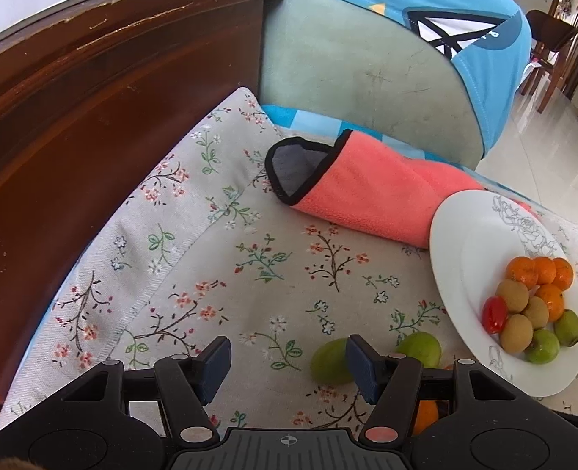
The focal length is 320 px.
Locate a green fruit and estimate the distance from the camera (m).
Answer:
(329, 361), 0.163 m

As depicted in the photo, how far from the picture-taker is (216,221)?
254mm

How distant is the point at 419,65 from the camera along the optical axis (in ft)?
1.002

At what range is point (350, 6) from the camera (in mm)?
285

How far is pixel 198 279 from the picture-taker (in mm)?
215

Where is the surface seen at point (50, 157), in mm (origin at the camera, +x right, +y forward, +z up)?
(-135, 139, 48)

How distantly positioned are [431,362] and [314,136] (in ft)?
0.890

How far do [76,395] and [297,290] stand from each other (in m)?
0.164

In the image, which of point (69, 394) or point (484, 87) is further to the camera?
point (484, 87)

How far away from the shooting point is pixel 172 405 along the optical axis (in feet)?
0.224

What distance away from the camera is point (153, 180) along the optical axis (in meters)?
0.220

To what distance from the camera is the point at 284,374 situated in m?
0.176

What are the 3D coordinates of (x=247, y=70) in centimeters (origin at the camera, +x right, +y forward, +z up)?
(-4.8, 33.3, 19.4)

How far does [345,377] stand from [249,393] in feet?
0.188

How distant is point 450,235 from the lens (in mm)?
241

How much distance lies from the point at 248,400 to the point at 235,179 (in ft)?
0.599

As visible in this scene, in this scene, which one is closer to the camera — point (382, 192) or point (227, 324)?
point (227, 324)

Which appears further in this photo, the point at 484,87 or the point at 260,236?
the point at 484,87
